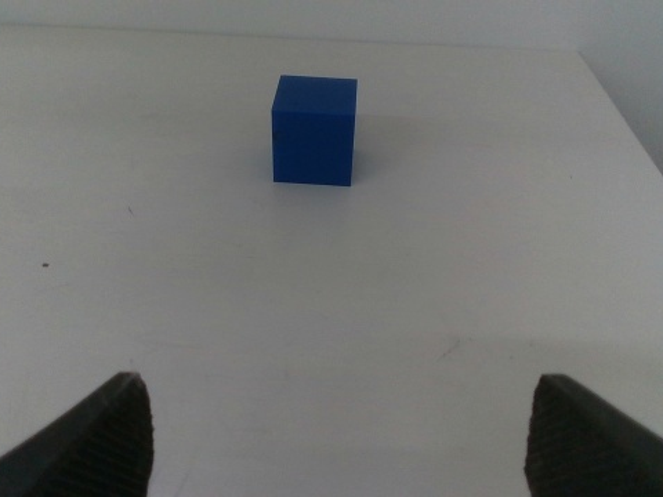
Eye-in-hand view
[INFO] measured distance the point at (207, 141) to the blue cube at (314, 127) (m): 0.110
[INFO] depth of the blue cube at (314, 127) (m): 0.384
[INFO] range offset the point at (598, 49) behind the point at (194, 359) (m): 0.339
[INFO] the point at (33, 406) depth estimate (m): 0.269
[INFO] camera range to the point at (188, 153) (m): 0.443
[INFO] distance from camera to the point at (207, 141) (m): 0.458
